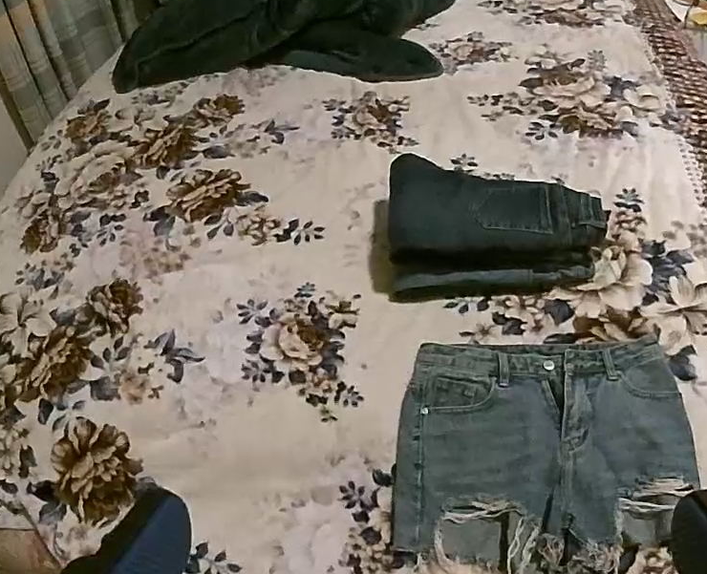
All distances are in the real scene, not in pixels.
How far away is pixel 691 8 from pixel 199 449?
208.3 cm

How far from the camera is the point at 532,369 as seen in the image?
0.827 metres

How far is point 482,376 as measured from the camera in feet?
2.741

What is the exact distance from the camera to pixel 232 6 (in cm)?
146.9

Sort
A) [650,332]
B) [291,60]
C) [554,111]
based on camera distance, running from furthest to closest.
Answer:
[291,60], [554,111], [650,332]

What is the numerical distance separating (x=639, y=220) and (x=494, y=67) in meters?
0.635

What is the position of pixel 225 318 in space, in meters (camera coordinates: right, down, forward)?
(-0.217, 0.052, 0.981)

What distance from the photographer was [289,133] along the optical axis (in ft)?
4.274

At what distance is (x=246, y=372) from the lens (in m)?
0.908

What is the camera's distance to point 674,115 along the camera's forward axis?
3.968ft

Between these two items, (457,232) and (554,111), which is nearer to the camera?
(457,232)

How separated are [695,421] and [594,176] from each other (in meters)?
0.553

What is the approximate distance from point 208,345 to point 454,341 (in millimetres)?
401

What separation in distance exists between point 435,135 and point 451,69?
0.989 ft

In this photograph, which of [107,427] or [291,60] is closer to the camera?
[107,427]

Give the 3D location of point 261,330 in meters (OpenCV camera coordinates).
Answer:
(-0.152, 0.071, 0.954)

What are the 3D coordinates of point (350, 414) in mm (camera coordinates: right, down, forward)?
(-6, 185, 837)

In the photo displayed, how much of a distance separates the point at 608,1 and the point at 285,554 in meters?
1.865

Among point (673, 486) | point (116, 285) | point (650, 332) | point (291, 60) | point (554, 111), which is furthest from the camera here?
point (291, 60)

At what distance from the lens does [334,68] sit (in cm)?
145.4

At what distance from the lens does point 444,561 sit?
0.696 metres

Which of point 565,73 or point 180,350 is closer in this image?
point 180,350

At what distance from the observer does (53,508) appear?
0.804 meters
